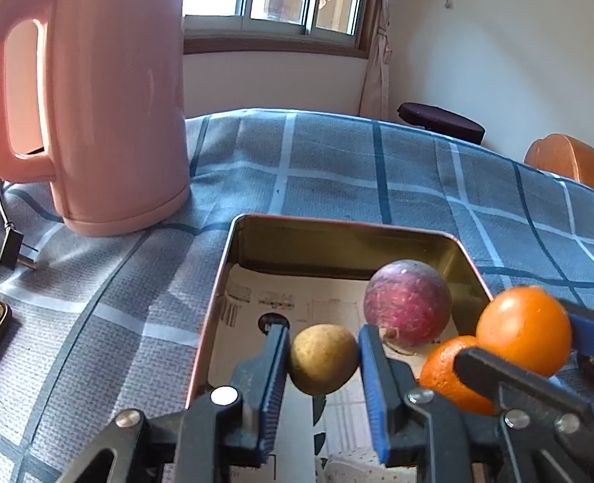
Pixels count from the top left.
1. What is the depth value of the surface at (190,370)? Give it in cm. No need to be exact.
~15 cm
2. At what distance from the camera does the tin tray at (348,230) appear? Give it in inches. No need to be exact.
~8 in
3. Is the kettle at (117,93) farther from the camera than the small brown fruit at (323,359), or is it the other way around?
the kettle
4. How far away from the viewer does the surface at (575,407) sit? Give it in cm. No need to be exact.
~6 cm
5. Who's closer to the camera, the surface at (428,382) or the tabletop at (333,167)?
the surface at (428,382)
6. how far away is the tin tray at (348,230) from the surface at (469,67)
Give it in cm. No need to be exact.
~247 cm
